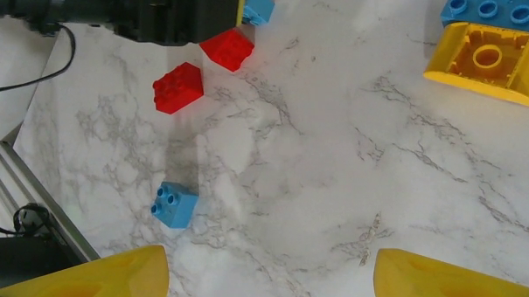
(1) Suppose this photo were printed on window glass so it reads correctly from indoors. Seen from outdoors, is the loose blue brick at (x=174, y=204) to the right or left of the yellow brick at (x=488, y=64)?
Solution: right
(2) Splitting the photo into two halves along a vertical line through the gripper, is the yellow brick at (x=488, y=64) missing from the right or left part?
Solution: left
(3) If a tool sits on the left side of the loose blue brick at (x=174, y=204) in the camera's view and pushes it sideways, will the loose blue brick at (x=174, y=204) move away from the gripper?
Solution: no
